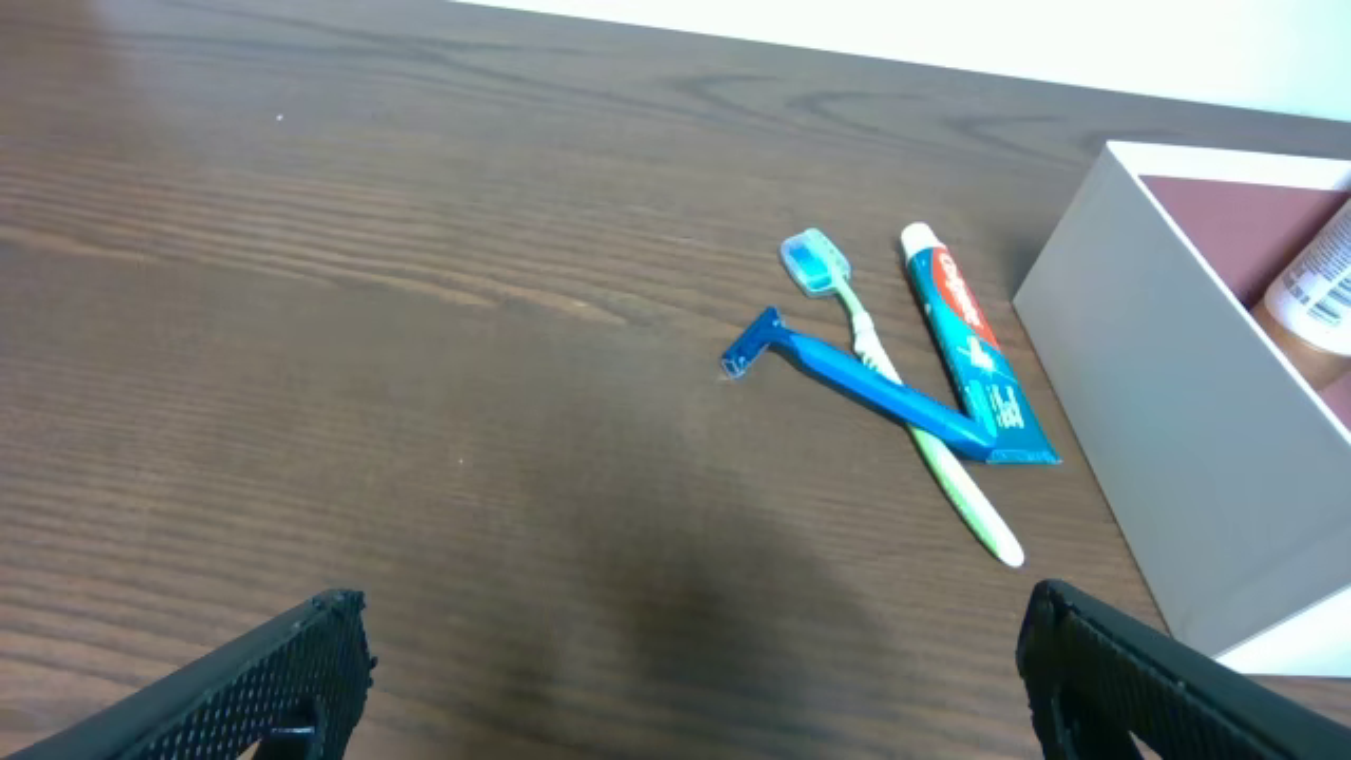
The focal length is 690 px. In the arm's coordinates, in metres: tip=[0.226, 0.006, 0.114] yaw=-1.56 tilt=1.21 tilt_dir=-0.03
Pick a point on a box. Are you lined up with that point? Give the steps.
Box: pixel (1212, 435)
Where the gripper would land if lowered vertically: below the picture
Gap right in the picture ≈ 0.181 m
Gap up in the picture ≈ 0.099 m
Picture right, in the arm's axes = (cos(yaw), sin(yaw)) = (cos(-1.56), sin(-1.56)) = (0.011, -1.000)
Picture up, in the arm's axes = (-sin(yaw), cos(yaw)) = (1.000, 0.011)
Move = gap right × picture right + gap up × picture up = 0.181 × (0.011, -1.000) + 0.099 × (1.000, 0.011) = (0.101, -0.180) m
Goal = tip + move = (0.226, 0.006) + (0.101, -0.180) = (0.327, -0.174) m
Length of the move = √(0.101² + (-0.180)²) = 0.206 m
Lined up (within 0.02 m)? 0.206 ≥ 0.02, so no
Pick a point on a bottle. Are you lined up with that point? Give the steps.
Bottle: pixel (1301, 313)
Where the gripper would land if lowered vertically: below the picture
Gap right in the picture ≈ 0.292 m
Gap up in the picture ≈ 0.196 m
Picture right, in the arm's axes = (cos(yaw), sin(yaw)) = (cos(-1.56), sin(-1.56)) = (0.011, -1.000)
Picture up, in the arm's axes = (-sin(yaw), cos(yaw)) = (1.000, 0.011)
Move = gap right × picture right + gap up × picture up = 0.292 × (0.011, -1.000) + 0.196 × (1.000, 0.011) = (0.199, -0.290) m
Goal = tip + move = (0.226, 0.006) + (0.199, -0.290) = (0.425, -0.284) m
Length of the move = √(0.199² + (-0.290)²) = 0.352 m
Lined up (within 0.02 m)? 0.352 ≥ 0.02, so no
